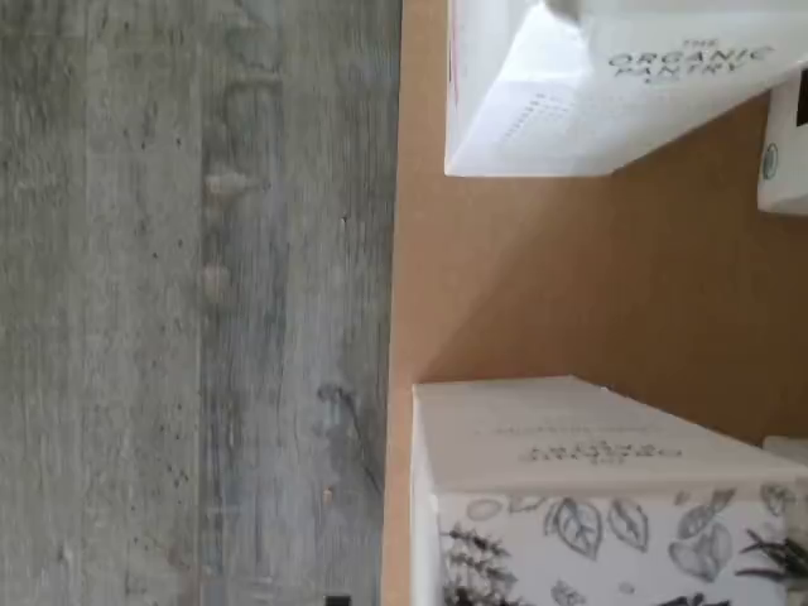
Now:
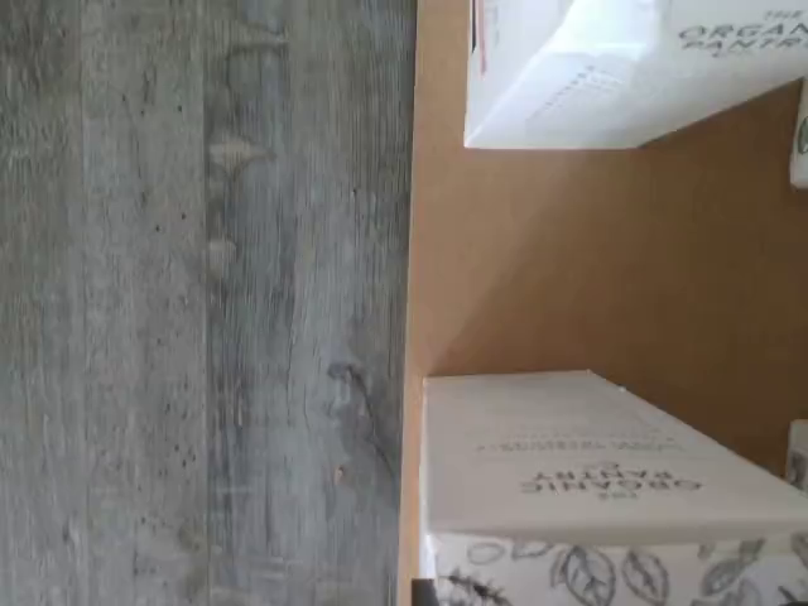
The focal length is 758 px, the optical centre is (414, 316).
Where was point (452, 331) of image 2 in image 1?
[434, 350]
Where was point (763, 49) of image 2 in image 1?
[690, 75]
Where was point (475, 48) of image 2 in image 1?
[450, 83]
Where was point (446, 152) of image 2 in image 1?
[428, 179]
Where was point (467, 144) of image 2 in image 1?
[447, 172]
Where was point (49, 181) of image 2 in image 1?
[53, 210]
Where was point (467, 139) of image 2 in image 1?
[447, 167]
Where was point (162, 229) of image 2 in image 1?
[159, 256]
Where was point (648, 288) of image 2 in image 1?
[622, 309]
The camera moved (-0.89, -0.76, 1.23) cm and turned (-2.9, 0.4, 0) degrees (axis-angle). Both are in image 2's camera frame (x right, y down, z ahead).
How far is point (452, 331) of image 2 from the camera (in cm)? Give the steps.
Match in image 1: (434, 350)
Lens distortion: small
Corrected for the turn = (434, 350) rotated by (2.9, -0.4, 0) degrees = (429, 312)
Disparity in x = 429 - 452 = -23 px
Pixels from centre = 429 - 414 = 15 px
Depth = (focal length * move right - pixels from centre * move ahead) / disparity = (758 * (-0.89) - 15 * 1.23) / (-23) = (-674.62 - 18.45) / (-23) = -693.07 / (-23) = 30.1 cm
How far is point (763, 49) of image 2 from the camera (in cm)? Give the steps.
Match in image 1: (690, 75)
Lens distortion: small
Corrected for the turn = (690, 75) rotated by (2.9, -0.4, 0) degrees = (689, 33)
Disparity in x = 689 - 763 = -74 px
Pixels from centre = 689 - 414 = 275 px
Depth = (focal length * move right - pixels from centre * move ahead) / disparity = (758 * (-0.89) - 275 * 1.23) / (-74) = (-674.62 - 338.25) / (-74) = -1012.87 / (-74) = 13.7 cm
